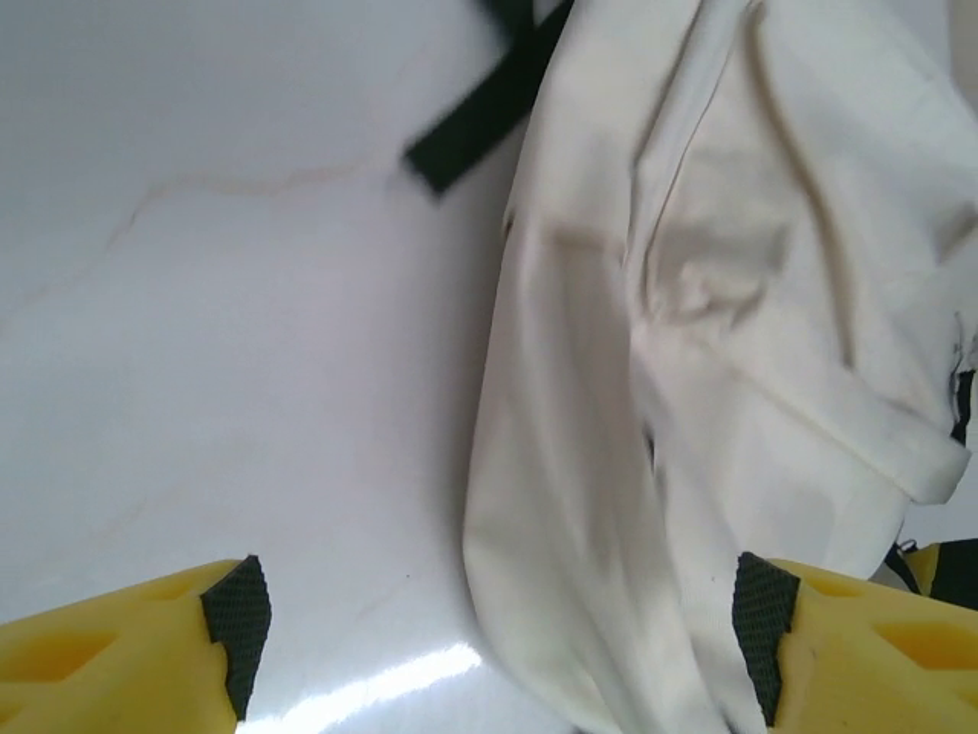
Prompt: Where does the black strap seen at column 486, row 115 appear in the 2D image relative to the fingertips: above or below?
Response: Above.

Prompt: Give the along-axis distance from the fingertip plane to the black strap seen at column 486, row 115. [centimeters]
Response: 22 cm.

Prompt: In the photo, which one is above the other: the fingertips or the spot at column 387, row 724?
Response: The fingertips.

